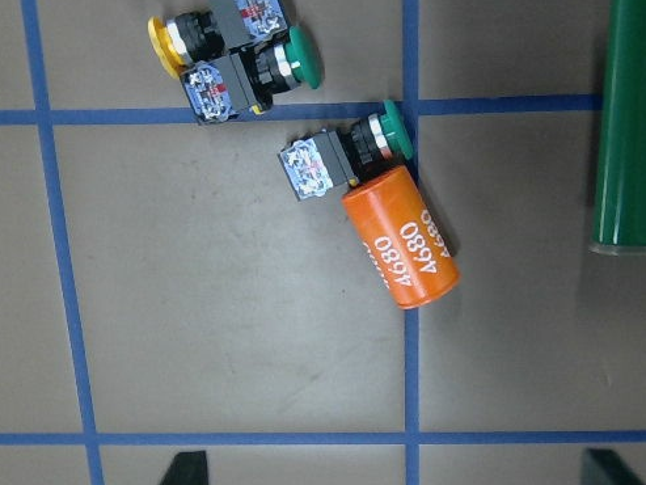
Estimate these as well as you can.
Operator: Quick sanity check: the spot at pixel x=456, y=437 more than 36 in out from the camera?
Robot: Nope
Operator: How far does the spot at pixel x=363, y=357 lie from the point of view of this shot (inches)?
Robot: 17.0 in
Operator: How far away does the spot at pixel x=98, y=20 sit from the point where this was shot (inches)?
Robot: 15.2 in
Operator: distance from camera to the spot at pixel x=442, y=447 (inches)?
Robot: 17.5 in
